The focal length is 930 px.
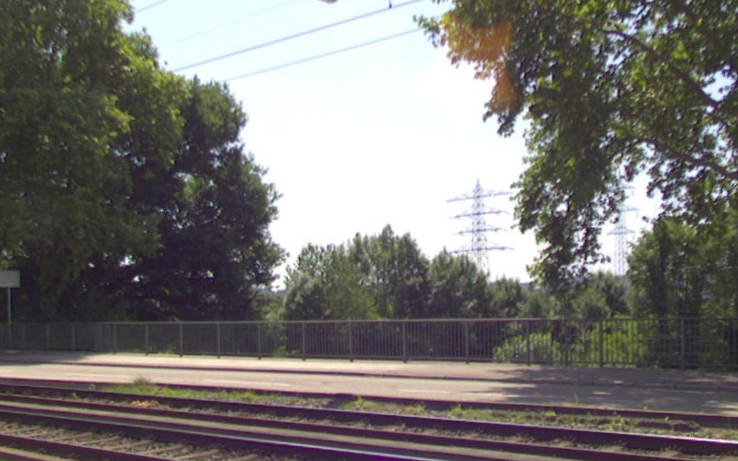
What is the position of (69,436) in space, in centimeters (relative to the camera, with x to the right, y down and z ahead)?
(-417, 279, 1285)

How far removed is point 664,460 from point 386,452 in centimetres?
311

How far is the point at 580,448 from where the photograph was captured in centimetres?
1107

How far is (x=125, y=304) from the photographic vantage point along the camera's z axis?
50941 millimetres

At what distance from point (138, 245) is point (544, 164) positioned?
21406 millimetres

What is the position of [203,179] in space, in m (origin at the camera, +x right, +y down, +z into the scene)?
(-9.71, -2.86, 55.23)

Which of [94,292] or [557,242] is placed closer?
[557,242]

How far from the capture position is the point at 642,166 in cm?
3013

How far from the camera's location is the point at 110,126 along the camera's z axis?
4404 cm

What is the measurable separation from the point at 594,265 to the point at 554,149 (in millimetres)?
3586

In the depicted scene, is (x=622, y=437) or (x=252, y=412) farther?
(x=252, y=412)

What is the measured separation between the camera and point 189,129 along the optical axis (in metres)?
51.4

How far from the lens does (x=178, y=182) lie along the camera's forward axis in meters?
52.5

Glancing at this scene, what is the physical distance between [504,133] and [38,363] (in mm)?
22387

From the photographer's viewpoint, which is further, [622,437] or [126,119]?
[126,119]

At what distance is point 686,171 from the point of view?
95.9 ft

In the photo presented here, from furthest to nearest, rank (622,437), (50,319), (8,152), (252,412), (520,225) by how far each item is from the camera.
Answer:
(50,319) > (8,152) > (520,225) > (252,412) > (622,437)

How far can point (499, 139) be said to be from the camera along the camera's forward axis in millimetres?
22919

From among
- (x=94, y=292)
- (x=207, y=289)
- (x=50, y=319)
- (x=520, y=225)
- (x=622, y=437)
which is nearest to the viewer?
(x=622, y=437)

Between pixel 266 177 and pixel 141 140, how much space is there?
9298 millimetres

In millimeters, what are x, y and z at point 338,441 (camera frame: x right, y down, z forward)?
(-379, 2595, 11656)

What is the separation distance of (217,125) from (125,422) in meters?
38.8

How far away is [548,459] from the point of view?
9.69 metres
